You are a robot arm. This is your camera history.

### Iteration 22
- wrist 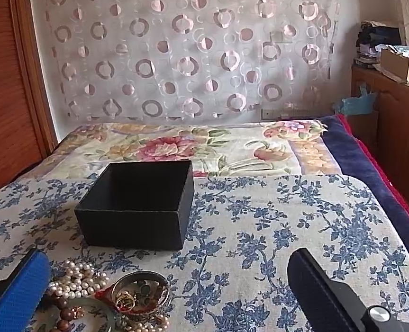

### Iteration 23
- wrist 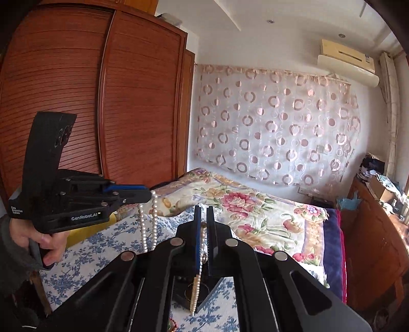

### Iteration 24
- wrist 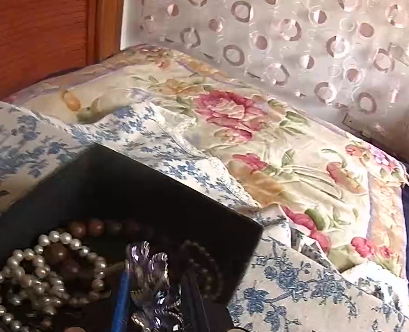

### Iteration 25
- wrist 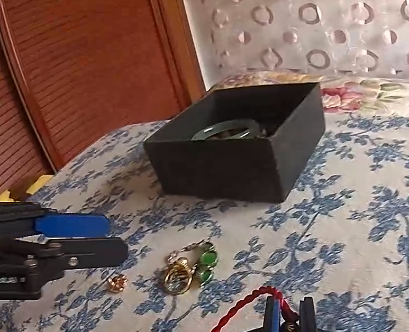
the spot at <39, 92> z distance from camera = 0.9 m
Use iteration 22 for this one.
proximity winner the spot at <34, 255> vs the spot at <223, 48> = The spot at <34, 255>
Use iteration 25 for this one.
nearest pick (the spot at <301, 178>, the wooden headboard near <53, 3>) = The spot at <301, 178>
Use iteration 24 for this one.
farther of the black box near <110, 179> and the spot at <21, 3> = The spot at <21, 3>
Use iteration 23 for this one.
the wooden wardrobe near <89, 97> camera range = 0.7 m
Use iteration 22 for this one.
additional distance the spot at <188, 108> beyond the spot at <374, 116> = 0.6 m
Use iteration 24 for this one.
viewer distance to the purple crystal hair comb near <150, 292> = 0.1 m
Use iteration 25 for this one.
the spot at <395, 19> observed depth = 1.6 m
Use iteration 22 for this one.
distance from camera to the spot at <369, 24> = 1.7 m
